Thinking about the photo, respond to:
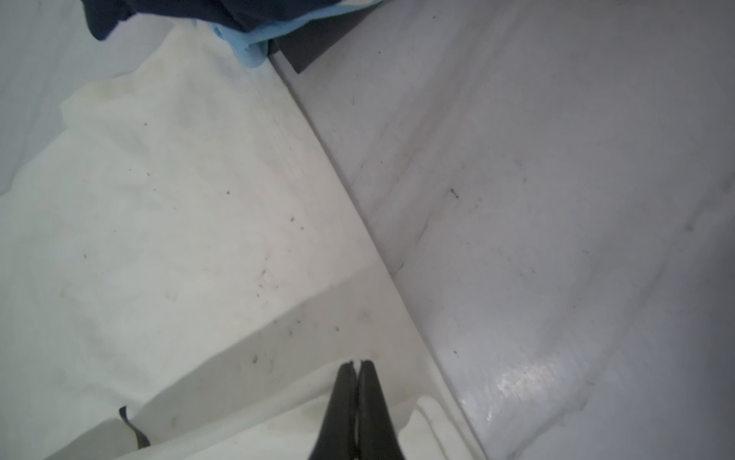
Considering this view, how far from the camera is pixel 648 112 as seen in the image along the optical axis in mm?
114

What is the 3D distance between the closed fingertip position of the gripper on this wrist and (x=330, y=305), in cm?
5.8

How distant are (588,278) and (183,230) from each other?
0.238 m

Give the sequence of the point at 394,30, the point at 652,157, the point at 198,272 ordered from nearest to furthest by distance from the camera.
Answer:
the point at 652,157 < the point at 394,30 < the point at 198,272

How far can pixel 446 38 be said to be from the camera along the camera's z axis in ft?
0.455

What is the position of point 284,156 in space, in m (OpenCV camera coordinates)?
(-0.046, -0.042, 0.162)

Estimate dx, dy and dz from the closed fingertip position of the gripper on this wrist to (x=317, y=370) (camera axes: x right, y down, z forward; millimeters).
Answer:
(-22, 28, 55)

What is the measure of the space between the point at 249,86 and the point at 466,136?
0.141 m

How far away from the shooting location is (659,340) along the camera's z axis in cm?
11.0

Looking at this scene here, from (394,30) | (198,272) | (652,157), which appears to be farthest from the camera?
(198,272)

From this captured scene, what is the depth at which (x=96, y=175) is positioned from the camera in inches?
8.17

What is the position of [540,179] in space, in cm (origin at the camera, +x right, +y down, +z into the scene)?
(8.9, -2.2, 12.4)

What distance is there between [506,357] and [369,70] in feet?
0.524

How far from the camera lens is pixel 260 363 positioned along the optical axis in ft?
0.525

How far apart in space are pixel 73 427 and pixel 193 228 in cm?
18.7

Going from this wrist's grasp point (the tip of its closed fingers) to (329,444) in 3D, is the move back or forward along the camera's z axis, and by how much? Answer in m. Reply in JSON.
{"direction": "back", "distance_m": 0.035}

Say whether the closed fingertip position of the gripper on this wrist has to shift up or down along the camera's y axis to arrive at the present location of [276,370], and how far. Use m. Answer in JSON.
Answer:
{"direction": "down", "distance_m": 0.031}

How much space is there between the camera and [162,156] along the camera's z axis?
18.9 centimetres

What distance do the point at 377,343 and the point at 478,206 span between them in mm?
87

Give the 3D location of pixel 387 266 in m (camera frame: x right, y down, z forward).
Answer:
(0.017, 0.020, 0.142)

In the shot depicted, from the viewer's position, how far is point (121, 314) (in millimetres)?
194

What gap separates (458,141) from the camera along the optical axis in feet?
0.443

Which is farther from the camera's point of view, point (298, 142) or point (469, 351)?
point (298, 142)

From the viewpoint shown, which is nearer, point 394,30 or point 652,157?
point 652,157

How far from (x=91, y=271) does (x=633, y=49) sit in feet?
1.195

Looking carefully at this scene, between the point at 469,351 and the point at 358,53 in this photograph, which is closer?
the point at 469,351

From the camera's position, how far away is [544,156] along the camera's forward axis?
0.408 ft
